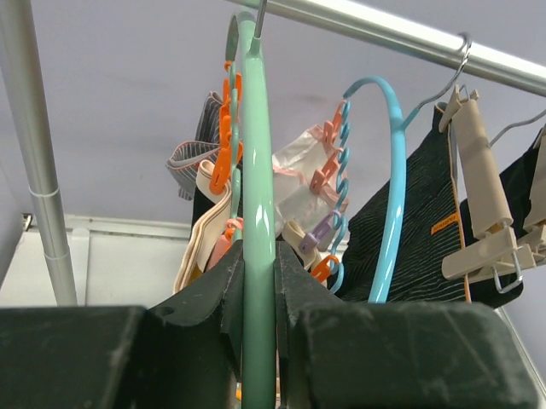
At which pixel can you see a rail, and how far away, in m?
[409, 34], 0.217 m

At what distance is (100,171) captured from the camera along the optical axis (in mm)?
583

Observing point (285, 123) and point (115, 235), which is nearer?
point (285, 123)

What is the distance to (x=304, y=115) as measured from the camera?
1.706 feet

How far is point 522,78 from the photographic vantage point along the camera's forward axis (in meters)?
0.25

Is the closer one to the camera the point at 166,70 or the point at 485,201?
the point at 485,201

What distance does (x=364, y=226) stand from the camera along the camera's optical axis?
45.0 cm

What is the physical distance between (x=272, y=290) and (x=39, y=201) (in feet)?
0.89

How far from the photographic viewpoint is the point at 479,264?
24.4 centimetres

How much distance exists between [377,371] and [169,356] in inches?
1.22

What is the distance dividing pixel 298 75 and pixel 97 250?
48.7 centimetres

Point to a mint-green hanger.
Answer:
[256,153]

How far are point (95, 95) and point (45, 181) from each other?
0.802 ft

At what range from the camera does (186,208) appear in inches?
27.09

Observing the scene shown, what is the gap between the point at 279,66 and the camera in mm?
451

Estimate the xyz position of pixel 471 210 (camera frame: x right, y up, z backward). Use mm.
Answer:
(162, -1, -274)

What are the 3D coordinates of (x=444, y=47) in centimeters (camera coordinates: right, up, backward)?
(11.4, 11.0, -22.4)

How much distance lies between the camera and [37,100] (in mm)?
221

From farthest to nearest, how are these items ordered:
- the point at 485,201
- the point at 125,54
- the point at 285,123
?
1. the point at 285,123
2. the point at 125,54
3. the point at 485,201
